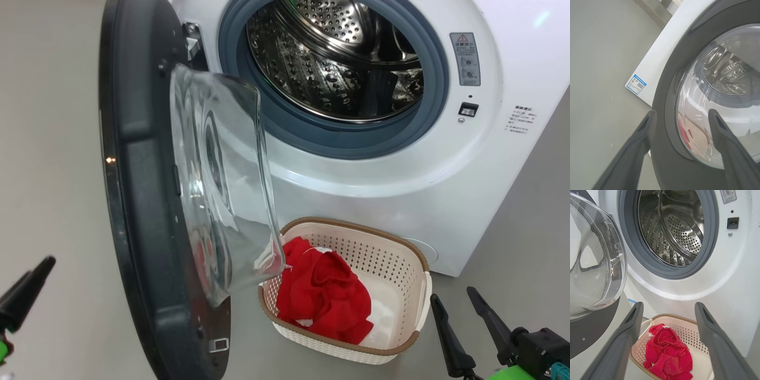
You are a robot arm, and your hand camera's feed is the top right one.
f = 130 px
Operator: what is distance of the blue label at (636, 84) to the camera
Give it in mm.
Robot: 614 mm
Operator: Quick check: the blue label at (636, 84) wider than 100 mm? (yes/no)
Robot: no
